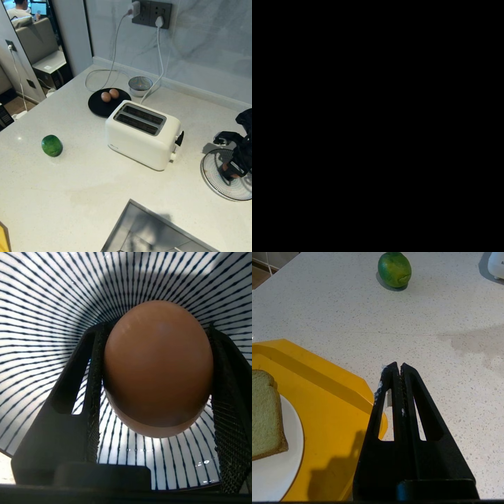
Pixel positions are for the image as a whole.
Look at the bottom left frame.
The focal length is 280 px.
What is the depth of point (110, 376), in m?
0.107
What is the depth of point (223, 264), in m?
0.111
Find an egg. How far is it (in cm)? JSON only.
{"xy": [158, 365], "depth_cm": 9.8}
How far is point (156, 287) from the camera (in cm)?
12.2
